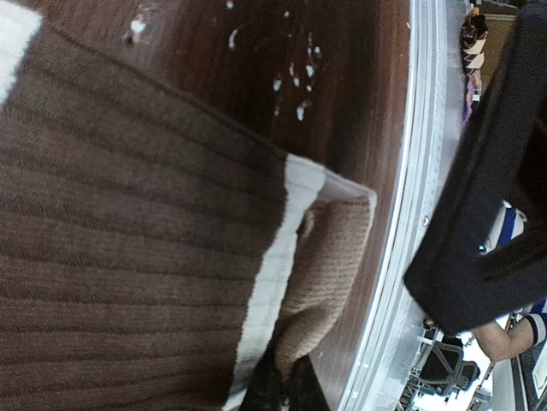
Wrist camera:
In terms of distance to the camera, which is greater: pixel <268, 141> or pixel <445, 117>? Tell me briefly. Looks like pixel <445, 117>.
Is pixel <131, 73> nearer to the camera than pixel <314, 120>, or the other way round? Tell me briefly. Pixel <131, 73>.
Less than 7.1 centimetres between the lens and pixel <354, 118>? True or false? False.
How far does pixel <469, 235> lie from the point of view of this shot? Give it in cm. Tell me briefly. It's about 5.3 centimetres away.
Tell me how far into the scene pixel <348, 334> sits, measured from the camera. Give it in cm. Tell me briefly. Roughly 15.6 centimetres.
